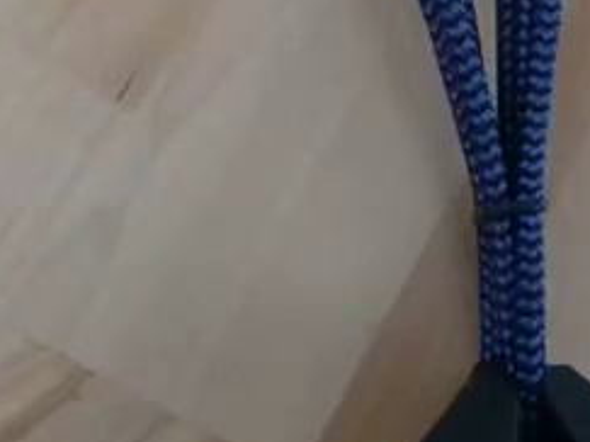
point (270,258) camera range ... 105 millimetres
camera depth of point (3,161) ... 108 millimetres
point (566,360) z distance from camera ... 102 millimetres
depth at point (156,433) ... 102 millimetres
